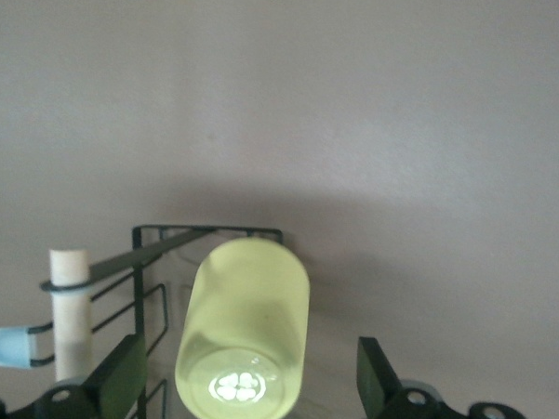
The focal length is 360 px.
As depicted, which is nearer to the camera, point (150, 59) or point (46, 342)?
point (46, 342)

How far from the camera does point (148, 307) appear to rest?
0.324m

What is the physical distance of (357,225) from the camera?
0.966 feet

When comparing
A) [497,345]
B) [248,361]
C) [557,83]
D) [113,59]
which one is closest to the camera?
[248,361]

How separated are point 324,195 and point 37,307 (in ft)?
0.960

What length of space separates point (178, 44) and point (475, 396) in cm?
38.4

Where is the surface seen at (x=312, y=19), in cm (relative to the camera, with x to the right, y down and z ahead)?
(2.6, -15.0, 28.5)

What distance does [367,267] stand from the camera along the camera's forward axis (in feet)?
0.972

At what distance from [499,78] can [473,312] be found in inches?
7.22

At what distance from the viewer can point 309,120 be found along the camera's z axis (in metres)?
0.292

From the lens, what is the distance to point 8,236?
1.116 feet

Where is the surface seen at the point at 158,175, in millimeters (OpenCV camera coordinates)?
(-106, -30, 315)

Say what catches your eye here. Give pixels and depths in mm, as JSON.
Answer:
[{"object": "yellow cup", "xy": [244, 333], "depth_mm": 155}]

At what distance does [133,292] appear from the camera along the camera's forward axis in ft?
1.065

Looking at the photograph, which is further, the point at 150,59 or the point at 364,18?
the point at 150,59

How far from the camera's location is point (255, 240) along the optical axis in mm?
206

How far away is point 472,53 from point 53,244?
1.293 ft

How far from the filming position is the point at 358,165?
290 mm
